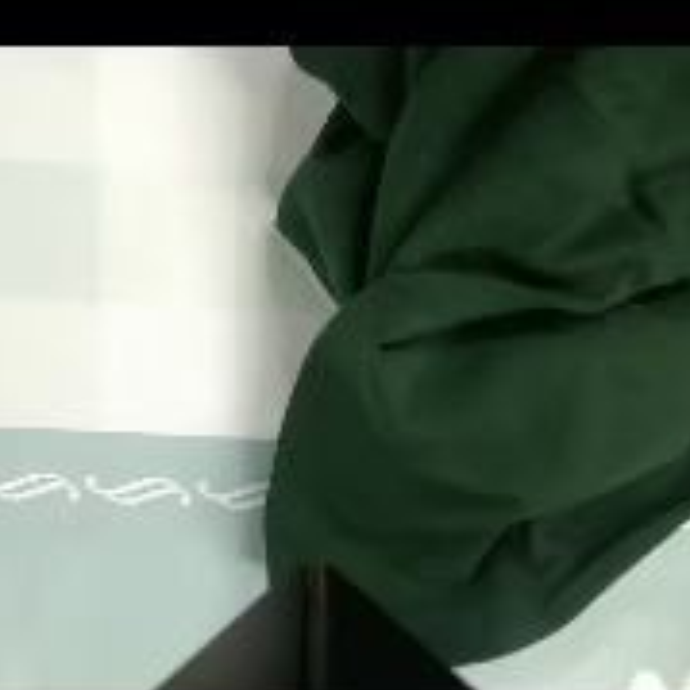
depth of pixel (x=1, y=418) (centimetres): 28.2
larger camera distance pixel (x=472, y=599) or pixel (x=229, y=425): pixel (x=229, y=425)
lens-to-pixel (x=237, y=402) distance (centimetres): 28.4
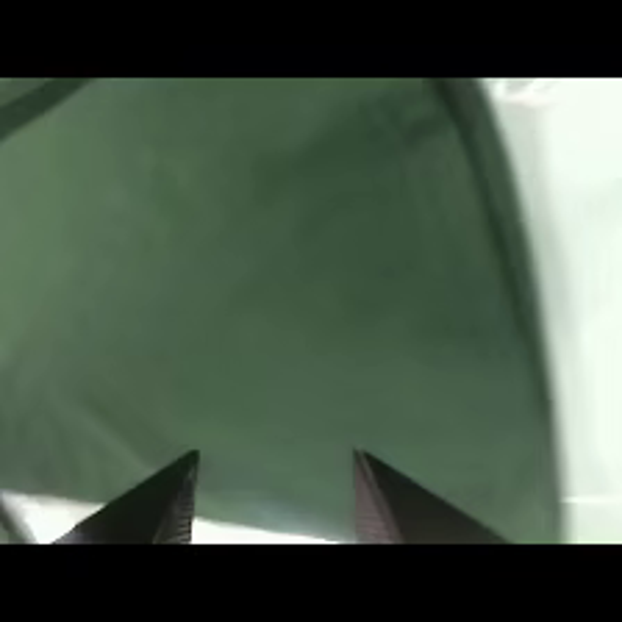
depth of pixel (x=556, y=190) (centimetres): 17.1
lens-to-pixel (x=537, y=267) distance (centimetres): 18.0
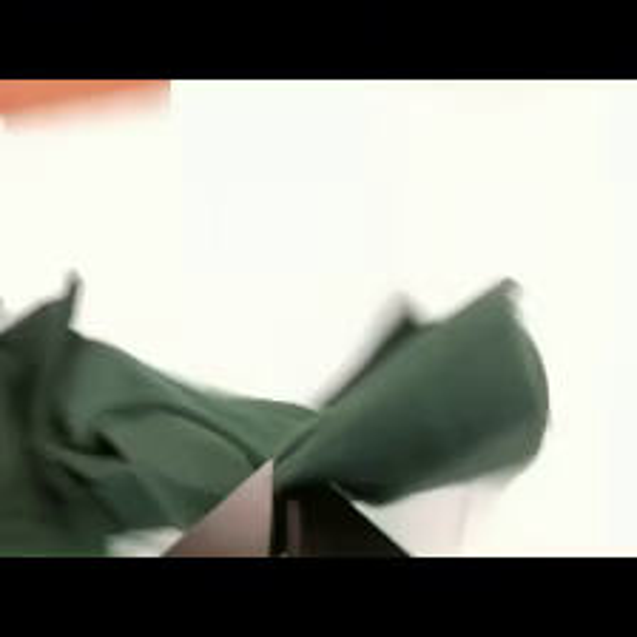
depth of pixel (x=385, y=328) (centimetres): 47.1
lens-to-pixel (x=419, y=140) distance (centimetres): 46.5
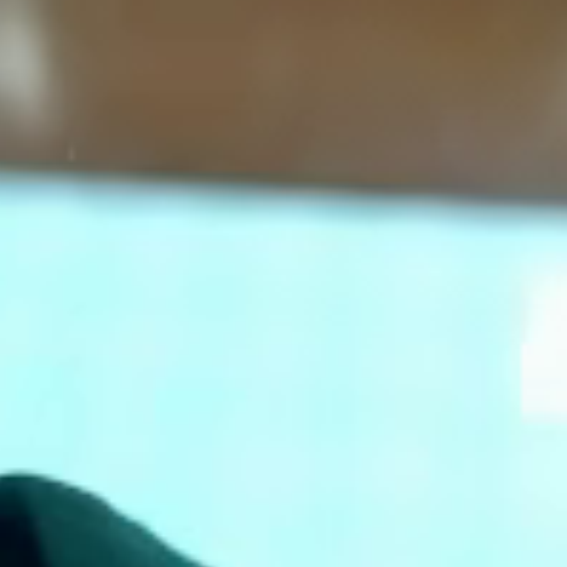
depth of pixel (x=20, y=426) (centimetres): 73.5
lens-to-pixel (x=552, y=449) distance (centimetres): 72.5
